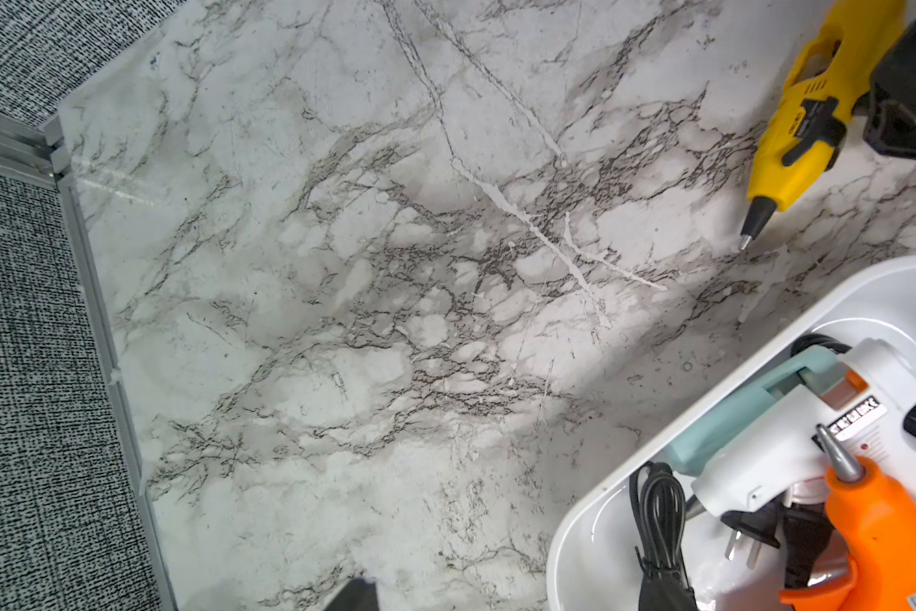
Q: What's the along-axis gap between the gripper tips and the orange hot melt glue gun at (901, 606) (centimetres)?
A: 5.5 centimetres.
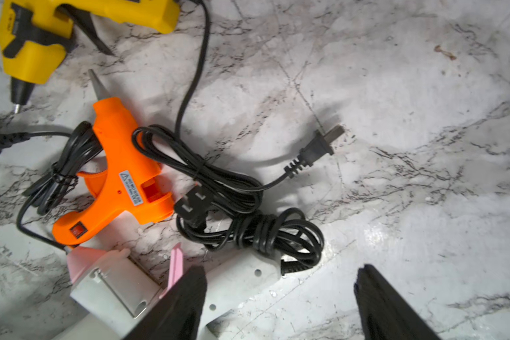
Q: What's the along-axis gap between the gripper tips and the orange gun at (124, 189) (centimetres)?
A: 9.0 centimetres.
